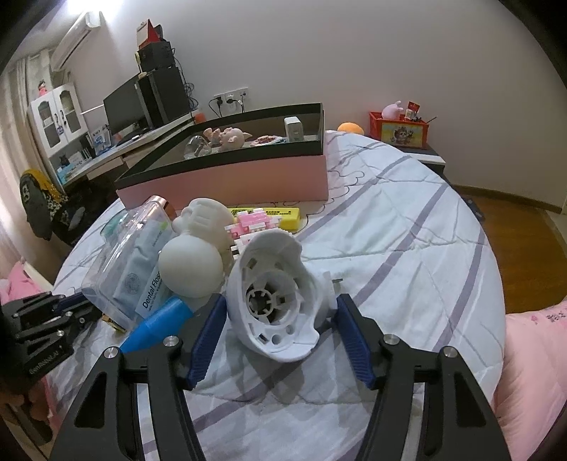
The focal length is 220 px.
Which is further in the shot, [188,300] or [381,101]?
[381,101]

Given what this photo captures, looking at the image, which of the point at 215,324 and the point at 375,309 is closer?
the point at 215,324

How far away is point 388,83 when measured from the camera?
91.1cm

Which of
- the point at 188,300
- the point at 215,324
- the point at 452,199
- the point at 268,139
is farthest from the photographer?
the point at 268,139

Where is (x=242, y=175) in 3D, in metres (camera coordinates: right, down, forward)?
(-0.034, -0.064, 0.198)

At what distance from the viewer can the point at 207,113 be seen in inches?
49.17

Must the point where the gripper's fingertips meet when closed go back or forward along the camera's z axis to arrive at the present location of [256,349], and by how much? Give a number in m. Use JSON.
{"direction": "back", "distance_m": 0.037}

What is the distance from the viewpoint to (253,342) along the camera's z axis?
91 mm

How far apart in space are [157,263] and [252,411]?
115mm

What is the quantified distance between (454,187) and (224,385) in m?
1.832

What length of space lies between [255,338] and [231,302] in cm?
2.1

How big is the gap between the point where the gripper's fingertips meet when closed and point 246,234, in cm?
5.0

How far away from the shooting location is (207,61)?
97.9cm

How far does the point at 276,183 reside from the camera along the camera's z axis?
199 millimetres

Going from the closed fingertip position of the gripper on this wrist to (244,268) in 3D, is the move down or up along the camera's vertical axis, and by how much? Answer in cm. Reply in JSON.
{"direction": "up", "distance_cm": 2.4}

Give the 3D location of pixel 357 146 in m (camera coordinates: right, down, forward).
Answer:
(0.114, -0.142, 0.283)

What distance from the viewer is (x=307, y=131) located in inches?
13.80

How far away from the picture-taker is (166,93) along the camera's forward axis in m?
0.943

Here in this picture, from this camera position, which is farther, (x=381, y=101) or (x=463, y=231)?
(x=381, y=101)

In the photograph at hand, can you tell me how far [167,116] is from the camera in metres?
1.004

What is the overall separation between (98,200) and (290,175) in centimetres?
199.7

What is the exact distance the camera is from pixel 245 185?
206 mm

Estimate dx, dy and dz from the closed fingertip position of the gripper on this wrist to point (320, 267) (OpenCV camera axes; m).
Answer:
(0.026, -0.020, 0.014)

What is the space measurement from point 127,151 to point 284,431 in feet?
4.502

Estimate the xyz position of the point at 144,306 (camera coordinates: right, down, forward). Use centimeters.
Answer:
(-8.9, 4.2, 12.1)

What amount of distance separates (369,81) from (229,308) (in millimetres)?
1397

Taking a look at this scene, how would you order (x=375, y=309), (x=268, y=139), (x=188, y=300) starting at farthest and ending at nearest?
(x=268, y=139) > (x=188, y=300) > (x=375, y=309)
